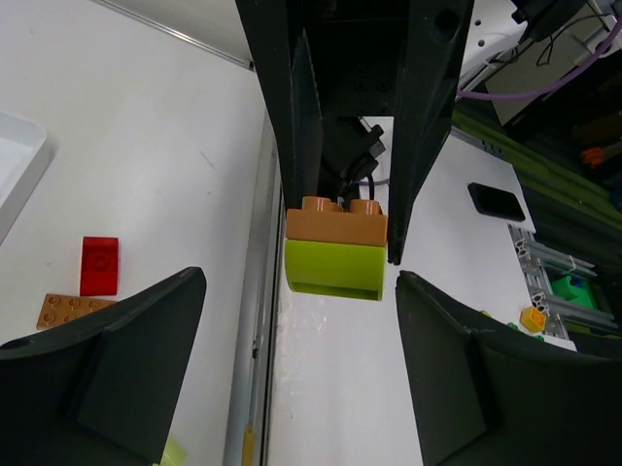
[request] Which side of the gripper, from the camera's view, would an incorrect description put the red lego at pixel <100, 251> on, left or right?
[reply] Right
[request] For someone facing the camera, would it be right to tell them the orange studded plastic brick at pixel <59, 310> is on their right compared to the yellow-green studded plastic brick at pixel <333, 269>?
[reply] Yes
[request] If the red lego at pixel <100, 251> were nudged slightly rightward in the image, would it get farther sideways from the yellow-green studded plastic brick at pixel <333, 269>?
[reply] No
[request] In a depth map where nearer surfaces are rendered brighter, which of the orange studded plastic brick at pixel <59, 310> or the yellow-green studded plastic brick at pixel <333, 269> would appear brighter?
[reply] The yellow-green studded plastic brick
